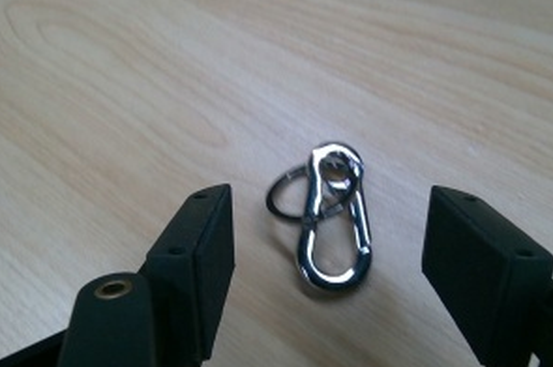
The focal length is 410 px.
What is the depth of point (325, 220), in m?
0.132
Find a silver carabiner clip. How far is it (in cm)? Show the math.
Position in the image: (336, 160)
Opposite edges: (311, 152), (325, 288)
Apparent size = sqrt((325 - 311)^2 + (288 - 152)^2) = 137 px
Real size: about 4.5 cm
Distance from the camera = focal length * real size / apparent size = 410 * 4.5 / 137 = 13.5 cm
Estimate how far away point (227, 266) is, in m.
0.095
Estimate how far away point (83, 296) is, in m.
0.063
